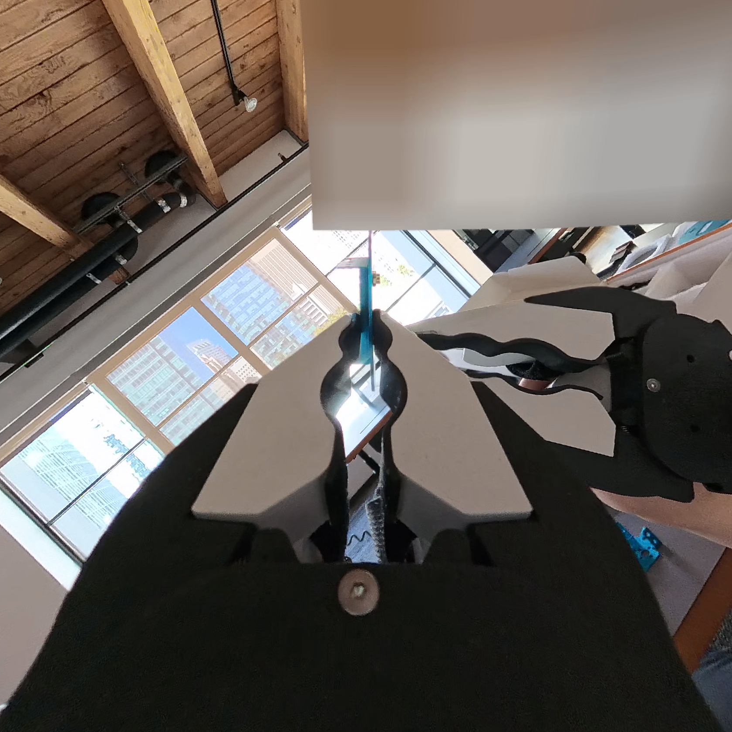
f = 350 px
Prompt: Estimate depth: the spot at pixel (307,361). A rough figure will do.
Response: Relative to the camera, the spot at pixel (307,361) sits at a depth of 0.1 meters.

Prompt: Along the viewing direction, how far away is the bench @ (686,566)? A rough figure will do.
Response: The distance from the camera to the bench @ (686,566) is 0.3 meters.

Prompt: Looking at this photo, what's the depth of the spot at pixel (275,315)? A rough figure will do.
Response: In this image, the depth of the spot at pixel (275,315) is roughly 4.0 meters.

